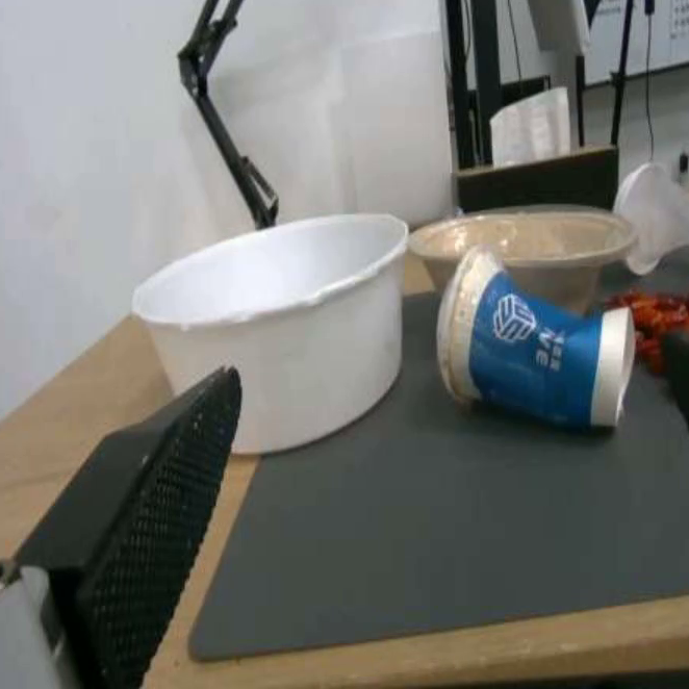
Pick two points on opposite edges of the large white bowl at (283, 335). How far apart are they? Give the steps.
True size ~ 17.8 cm
Endpoints: (167, 374), (399, 297)
Size in the image = sqrt((399 - 167)**2 + (374 - 297)**2) = 244 px
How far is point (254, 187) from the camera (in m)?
0.701
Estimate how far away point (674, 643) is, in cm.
21.2
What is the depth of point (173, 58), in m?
0.789
